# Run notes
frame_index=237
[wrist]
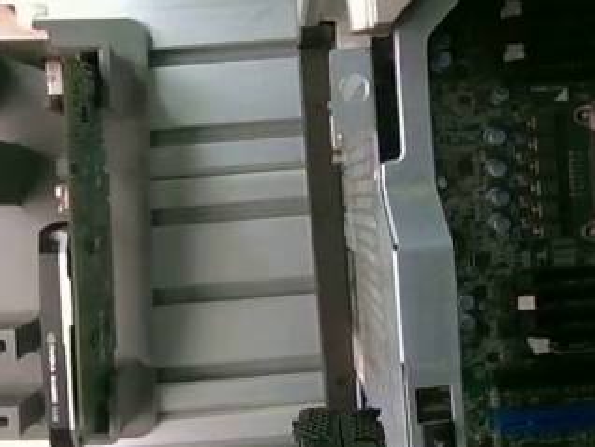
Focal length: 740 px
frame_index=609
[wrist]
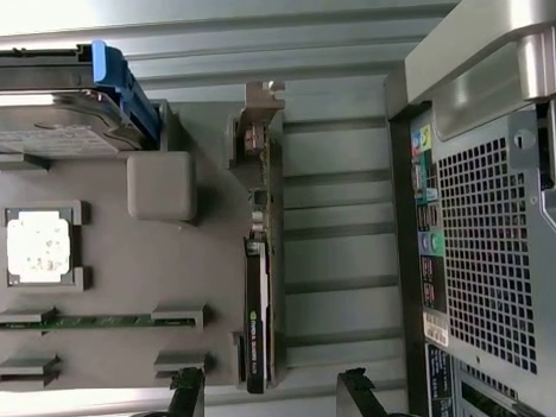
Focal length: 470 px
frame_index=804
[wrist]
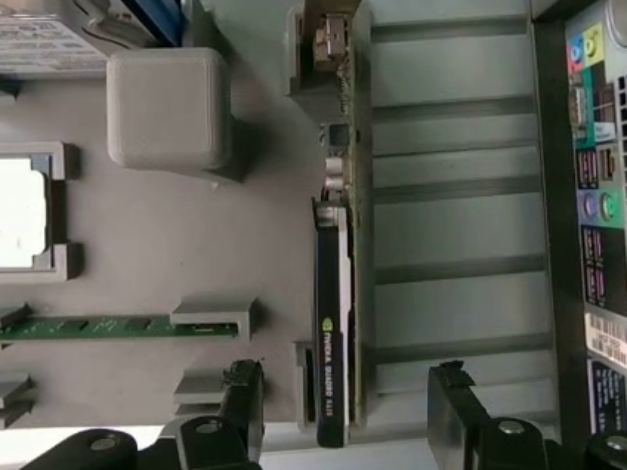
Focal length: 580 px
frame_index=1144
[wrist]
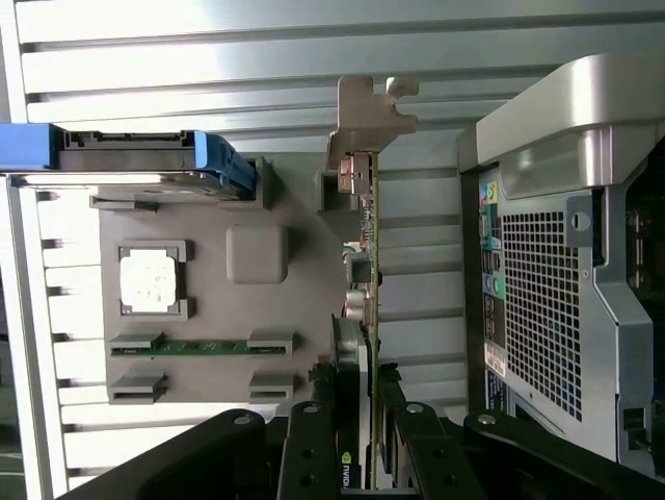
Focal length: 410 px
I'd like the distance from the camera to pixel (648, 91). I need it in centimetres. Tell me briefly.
Looking through the camera, pixel (648, 91) is about 17.4 cm away.
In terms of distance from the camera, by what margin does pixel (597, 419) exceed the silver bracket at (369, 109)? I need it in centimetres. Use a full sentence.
The front-to-back separation from the silver bracket at (369, 109) back to pixel (597, 419) is 6.7 cm.
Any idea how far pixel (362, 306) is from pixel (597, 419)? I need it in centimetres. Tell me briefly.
distance from pixel (362, 306) to pixel (597, 419) is roughly 13.8 cm
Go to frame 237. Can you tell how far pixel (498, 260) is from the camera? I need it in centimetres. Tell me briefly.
The depth of pixel (498, 260) is 35.4 cm.
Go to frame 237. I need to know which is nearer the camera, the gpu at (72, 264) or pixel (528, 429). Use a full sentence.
Between the gpu at (72, 264) and pixel (528, 429), the one closer to the camera is the gpu at (72, 264).
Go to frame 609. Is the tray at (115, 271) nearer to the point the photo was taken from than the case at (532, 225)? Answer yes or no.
no
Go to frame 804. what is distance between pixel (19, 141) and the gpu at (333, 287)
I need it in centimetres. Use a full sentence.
A string stretched from pixel (19, 141) to the gpu at (333, 287) would measure 17.5 cm.
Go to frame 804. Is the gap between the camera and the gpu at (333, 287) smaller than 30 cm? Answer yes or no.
yes
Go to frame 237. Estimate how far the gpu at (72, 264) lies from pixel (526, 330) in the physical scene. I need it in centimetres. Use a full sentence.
Taking depth into account, pixel (526, 330) and the gpu at (72, 264) are 20.4 cm apart.
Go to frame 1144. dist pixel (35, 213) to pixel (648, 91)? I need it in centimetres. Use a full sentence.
The actual distance between pixel (35, 213) and pixel (648, 91) is close to 42.2 cm.
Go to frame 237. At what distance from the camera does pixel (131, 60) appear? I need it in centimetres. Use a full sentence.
Seen from the camera, pixel (131, 60) lies at a depth of 36.2 cm.
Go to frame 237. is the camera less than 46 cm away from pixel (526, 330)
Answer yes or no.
yes
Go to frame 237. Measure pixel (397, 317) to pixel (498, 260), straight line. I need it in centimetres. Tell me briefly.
The Euclidean distance from pixel (397, 317) to pixel (498, 260) measures 16.5 cm.
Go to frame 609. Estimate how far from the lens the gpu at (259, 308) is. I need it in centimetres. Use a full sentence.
The picture puts the gpu at (259, 308) at a depth of 26.5 cm.
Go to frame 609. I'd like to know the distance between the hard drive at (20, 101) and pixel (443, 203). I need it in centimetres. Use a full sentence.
The distance separating the hard drive at (20, 101) and pixel (443, 203) is roughly 24.2 cm.
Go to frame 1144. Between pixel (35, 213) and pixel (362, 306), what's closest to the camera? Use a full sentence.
Comparing pixel (35, 213) and pixel (362, 306), the smaller distance from the camera belongs to pixel (362, 306).
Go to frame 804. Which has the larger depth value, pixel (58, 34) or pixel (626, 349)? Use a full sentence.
Between pixel (58, 34) and pixel (626, 349), the more distant from the lens is pixel (626, 349).
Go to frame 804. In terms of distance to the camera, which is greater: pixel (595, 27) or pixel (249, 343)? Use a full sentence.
Seen from the camera, of pixel (595, 27) and pixel (249, 343) the further one is pixel (249, 343).
